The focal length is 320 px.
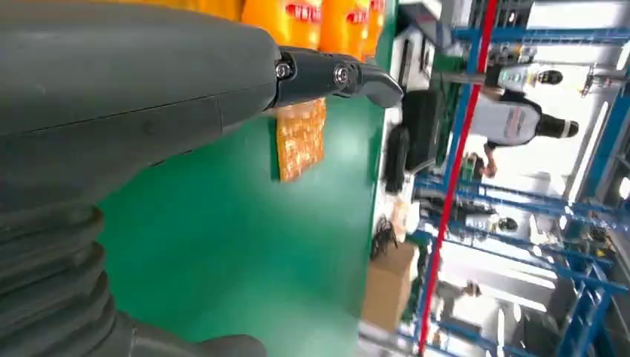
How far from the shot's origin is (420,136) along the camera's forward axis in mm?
894

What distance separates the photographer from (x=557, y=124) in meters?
2.21

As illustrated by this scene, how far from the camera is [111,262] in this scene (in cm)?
25.2
